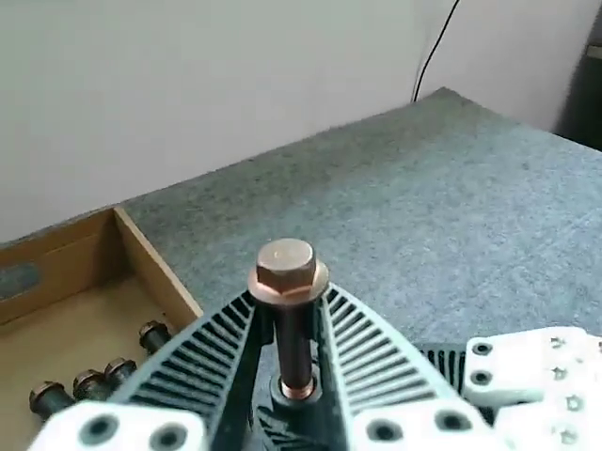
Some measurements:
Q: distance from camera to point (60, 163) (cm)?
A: 43.6 cm
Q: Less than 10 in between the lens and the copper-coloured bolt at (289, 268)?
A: Yes
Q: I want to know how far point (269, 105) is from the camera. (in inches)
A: 21.1 in
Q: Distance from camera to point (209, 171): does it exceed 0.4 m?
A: Yes
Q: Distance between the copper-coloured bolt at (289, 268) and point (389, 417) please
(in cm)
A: 4.5 cm
